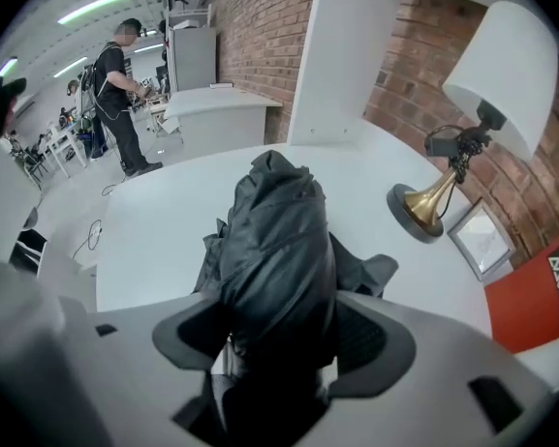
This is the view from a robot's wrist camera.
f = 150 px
What distance separates the point at (x=250, y=116) from the camera? I need it in millimetres. Tell me briefly.

Roughly 674 mm from the viewpoint.

Can you tell how far the point at (x=170, y=108) is from the camera? I need it in millimetres. Tell me briefly.

Depth: 553 mm.

Estimate the camera's range to the point at (x=173, y=198). I need it in millimetres. Tell me briefly.

The depth is 178 mm.

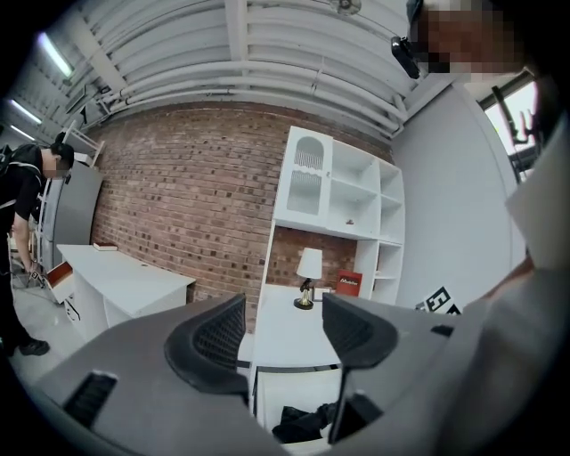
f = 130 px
What distance separates the point at (x=313, y=277) from the camera? I need it in millimetres. Tell me briefly.

Roughly 758 mm from the viewpoint.

Can you tell how far the point at (x=200, y=202) is from the camera? I need it in millimetres. Tell me briefly.

Depth: 970 mm.

Estimate the camera's range to the point at (x=215, y=211). I need it in millimetres. Tell me briefly.

The depth is 980 mm.

